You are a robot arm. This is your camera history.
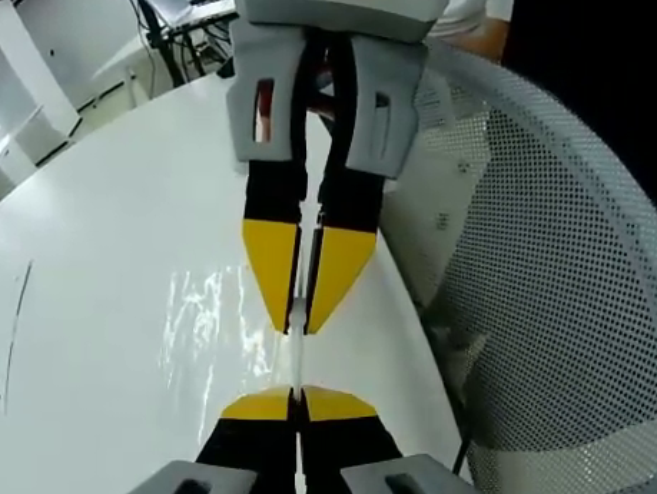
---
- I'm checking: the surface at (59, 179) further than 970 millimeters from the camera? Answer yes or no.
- No.
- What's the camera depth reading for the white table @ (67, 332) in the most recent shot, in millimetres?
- Approx. 266 millimeters.
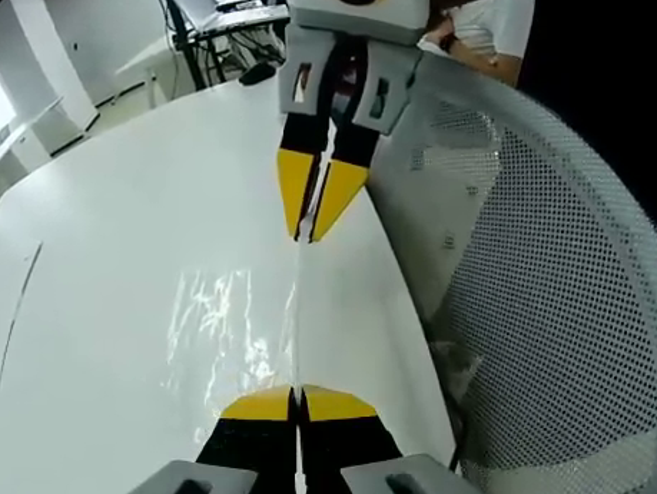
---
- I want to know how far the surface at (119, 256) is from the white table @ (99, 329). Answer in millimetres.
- Approx. 108 millimeters.
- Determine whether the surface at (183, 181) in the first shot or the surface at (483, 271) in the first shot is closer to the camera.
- The surface at (483, 271) in the first shot.
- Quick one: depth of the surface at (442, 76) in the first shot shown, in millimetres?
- Approx. 221 millimeters.
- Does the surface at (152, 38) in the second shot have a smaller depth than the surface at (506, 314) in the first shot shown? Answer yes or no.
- No.
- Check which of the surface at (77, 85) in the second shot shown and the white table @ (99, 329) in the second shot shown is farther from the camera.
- The surface at (77, 85) in the second shot shown.
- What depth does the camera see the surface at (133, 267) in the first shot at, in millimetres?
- Approx. 311 millimeters.
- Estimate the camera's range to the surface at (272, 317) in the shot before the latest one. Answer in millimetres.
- Approx. 126 millimeters.
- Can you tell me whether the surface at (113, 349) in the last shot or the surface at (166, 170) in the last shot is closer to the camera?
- The surface at (113, 349) in the last shot.
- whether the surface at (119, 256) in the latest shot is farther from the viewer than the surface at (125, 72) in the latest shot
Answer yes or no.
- No.
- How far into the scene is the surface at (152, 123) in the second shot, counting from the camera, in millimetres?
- Approx. 594 millimeters.
